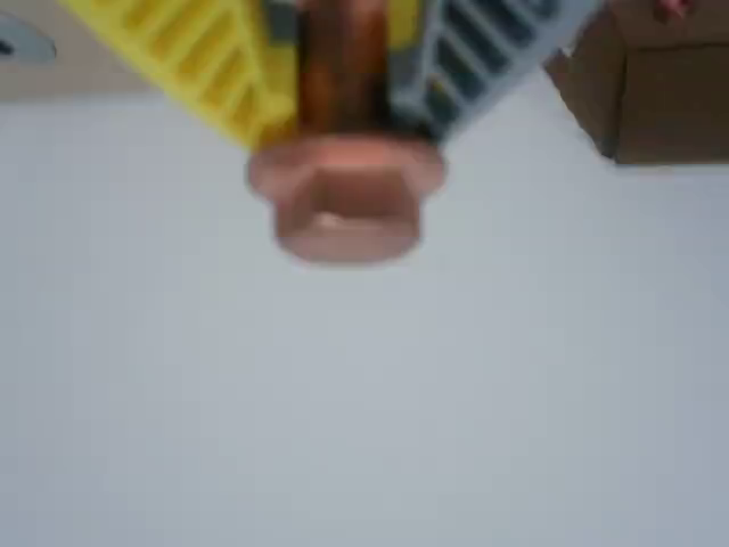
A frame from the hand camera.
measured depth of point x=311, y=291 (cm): 44
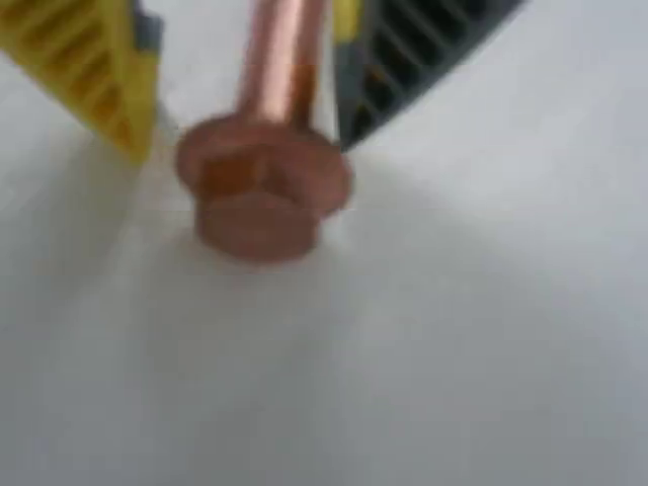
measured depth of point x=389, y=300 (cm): 13
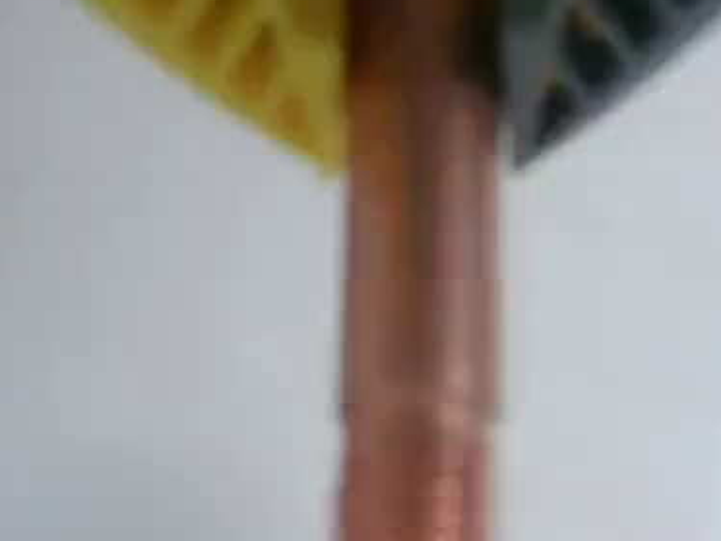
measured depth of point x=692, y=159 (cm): 16
